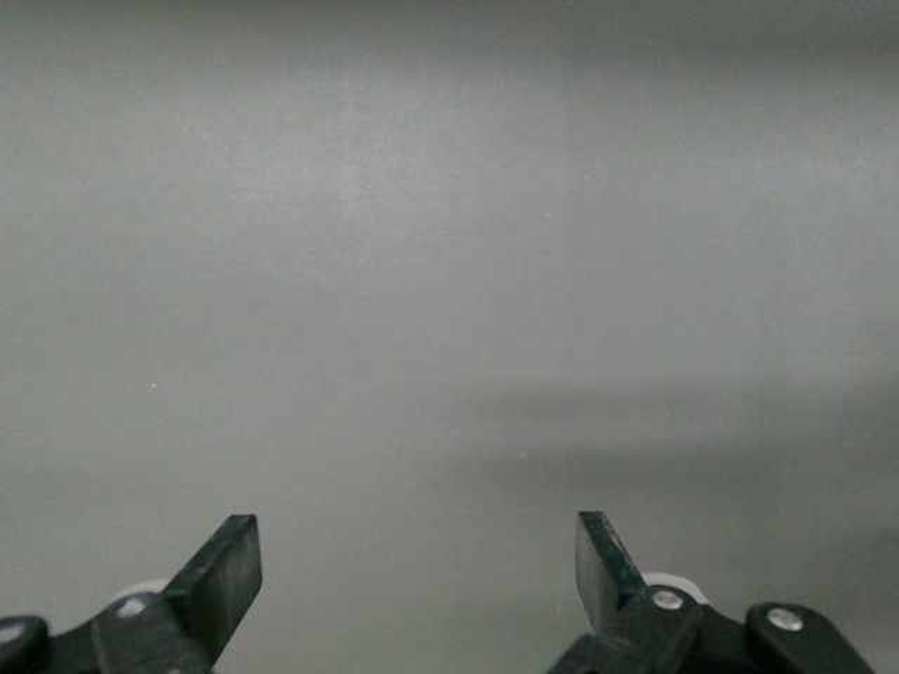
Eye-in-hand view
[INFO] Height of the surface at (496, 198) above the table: 0.0 cm
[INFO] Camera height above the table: 55.8 cm
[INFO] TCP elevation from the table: 40.5 cm
